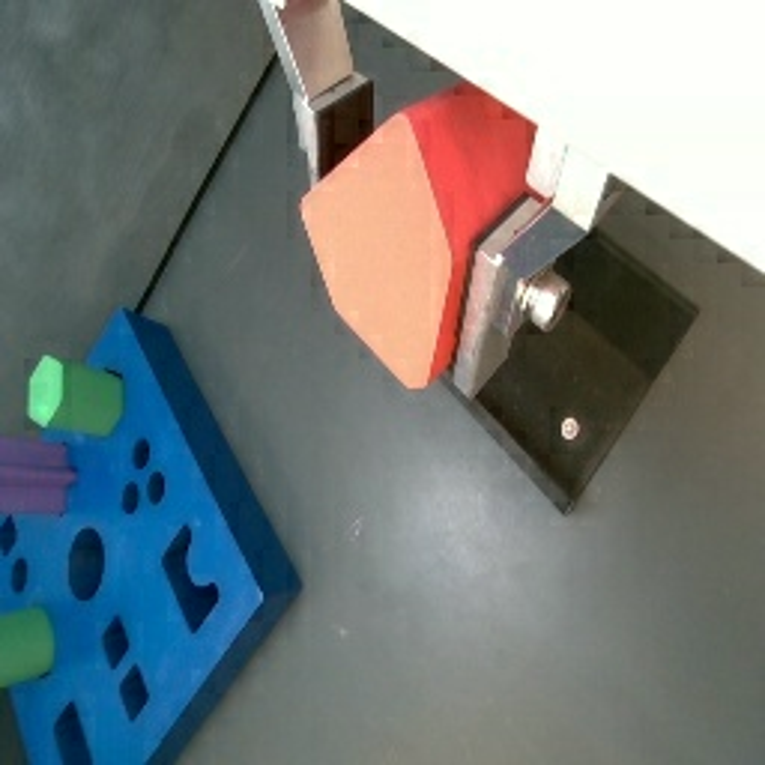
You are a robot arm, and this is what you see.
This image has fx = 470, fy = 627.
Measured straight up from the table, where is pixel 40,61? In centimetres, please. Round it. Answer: 11 centimeters.
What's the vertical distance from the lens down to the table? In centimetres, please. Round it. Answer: 31 centimeters.
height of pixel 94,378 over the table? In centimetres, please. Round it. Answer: 7 centimeters.
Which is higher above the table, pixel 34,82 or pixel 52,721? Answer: Pixel 34,82.
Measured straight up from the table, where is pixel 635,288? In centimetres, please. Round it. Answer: 3 centimeters.
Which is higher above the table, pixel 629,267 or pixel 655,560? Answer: Pixel 629,267.
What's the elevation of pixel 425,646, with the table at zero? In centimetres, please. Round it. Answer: 0 centimeters.
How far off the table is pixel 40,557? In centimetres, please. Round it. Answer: 5 centimeters.
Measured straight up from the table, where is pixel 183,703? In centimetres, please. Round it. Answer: 5 centimeters.
